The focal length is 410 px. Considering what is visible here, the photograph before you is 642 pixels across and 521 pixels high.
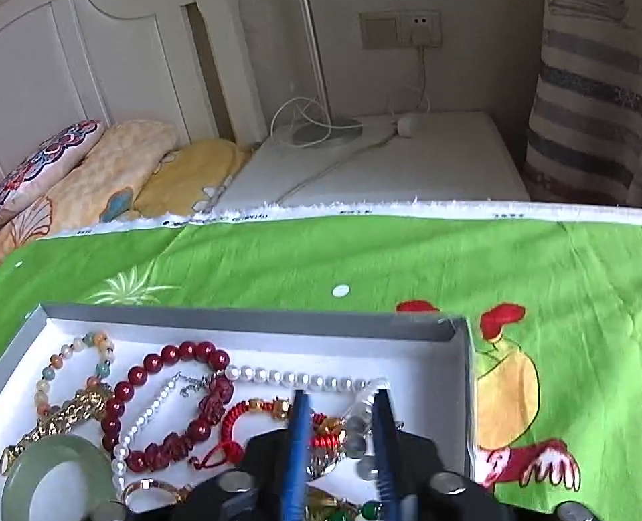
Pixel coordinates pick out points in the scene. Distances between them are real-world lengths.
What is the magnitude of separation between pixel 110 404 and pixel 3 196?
0.861m

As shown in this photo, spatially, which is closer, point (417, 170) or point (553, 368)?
point (553, 368)

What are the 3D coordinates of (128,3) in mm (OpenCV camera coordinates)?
(-467, -639, 783)

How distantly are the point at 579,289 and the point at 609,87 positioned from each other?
1.511ft

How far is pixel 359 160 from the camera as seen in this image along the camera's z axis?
2.392 feet

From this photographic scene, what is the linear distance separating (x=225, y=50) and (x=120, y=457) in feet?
2.930

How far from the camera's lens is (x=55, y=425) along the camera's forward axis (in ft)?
0.624

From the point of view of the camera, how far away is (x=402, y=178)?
65.3 cm

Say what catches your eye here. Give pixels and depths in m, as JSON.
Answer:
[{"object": "green cloth", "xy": [638, 364], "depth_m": 0.165}, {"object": "white nightstand", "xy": [404, 163], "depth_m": 0.695}, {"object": "curtain", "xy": [604, 63], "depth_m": 0.450}]

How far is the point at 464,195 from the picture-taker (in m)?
0.592

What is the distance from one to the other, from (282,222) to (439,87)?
70.8 centimetres

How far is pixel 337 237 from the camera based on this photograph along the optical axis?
294mm

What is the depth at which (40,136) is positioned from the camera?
1057 millimetres

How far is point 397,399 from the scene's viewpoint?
0.182 m

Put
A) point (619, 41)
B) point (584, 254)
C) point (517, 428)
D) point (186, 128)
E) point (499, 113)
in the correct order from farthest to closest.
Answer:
point (186, 128) > point (499, 113) > point (619, 41) > point (584, 254) > point (517, 428)

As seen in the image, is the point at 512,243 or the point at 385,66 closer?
the point at 512,243

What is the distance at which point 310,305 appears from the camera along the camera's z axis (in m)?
0.248

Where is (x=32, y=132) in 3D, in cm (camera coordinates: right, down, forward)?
(-92.8, -44.0, 105.0)
